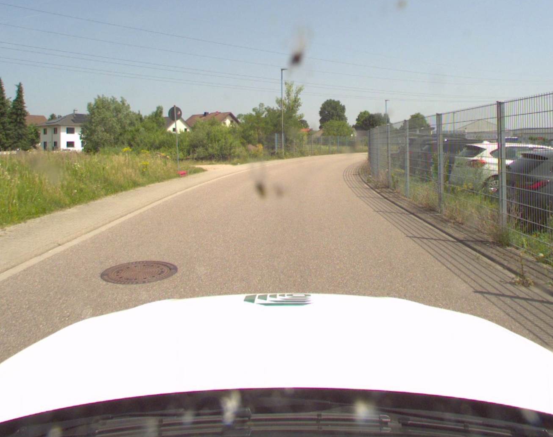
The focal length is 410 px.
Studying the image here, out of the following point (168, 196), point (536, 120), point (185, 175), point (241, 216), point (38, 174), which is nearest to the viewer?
point (536, 120)

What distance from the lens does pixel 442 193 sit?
8666 millimetres

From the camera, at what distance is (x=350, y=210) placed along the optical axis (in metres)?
9.15

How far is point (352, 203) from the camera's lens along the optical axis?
33.2 feet

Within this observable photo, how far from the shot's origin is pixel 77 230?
22.3ft

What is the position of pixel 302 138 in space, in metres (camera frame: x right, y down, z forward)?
(2.56, -7.75, 39.68)

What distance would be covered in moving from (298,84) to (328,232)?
3368 cm

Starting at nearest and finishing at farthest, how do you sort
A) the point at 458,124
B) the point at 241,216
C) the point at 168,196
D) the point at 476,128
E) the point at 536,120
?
the point at 536,120 < the point at 476,128 < the point at 458,124 < the point at 241,216 < the point at 168,196

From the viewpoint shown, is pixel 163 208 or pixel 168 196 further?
pixel 168 196

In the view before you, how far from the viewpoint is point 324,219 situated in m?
8.10

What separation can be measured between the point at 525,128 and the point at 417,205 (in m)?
4.29

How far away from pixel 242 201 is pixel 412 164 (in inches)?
176

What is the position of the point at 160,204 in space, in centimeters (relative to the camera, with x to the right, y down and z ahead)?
(-276, -36, 986)

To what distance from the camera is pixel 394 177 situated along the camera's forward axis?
12379 mm

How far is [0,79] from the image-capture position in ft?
215

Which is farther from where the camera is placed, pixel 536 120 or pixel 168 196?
pixel 168 196

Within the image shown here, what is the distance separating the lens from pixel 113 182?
37.9 ft

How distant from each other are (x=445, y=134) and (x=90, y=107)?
55819 millimetres

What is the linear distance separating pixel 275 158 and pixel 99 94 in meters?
35.4

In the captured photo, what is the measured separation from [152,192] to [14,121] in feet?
240

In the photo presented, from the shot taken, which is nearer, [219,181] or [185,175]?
[219,181]

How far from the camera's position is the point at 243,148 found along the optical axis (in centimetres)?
2889

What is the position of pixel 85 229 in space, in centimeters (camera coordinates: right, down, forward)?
(-315, 16, 691)
